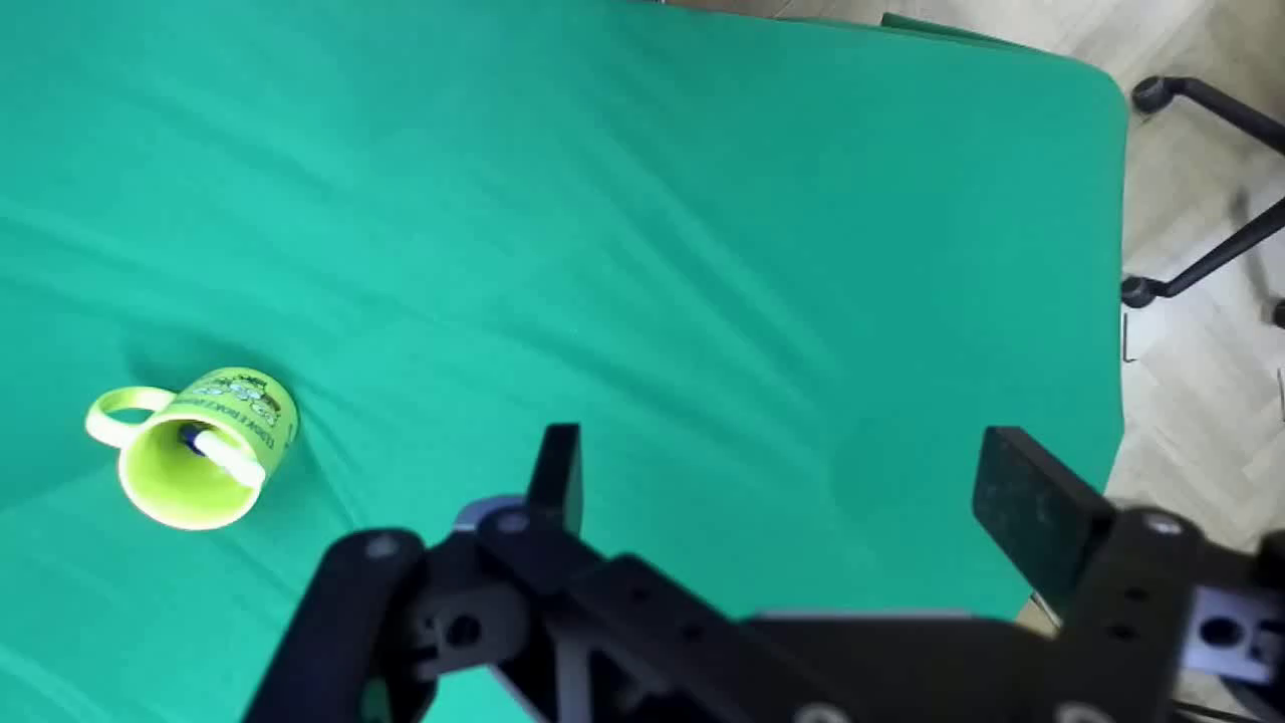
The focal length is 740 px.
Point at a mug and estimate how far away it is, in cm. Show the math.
Pixel: (229, 418)
Endpoints: (185, 388), (213, 528)
Size in the image = √((213 - 185)² + (528 - 388)²) = 143 px
Physical size ≈ 9.8 cm
Distance from the camera = focal length × physical size / size in the image = 740 × 9.8 / 143 = 50.7 cm
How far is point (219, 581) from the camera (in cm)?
62.1
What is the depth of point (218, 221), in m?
0.533
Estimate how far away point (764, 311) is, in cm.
62.1
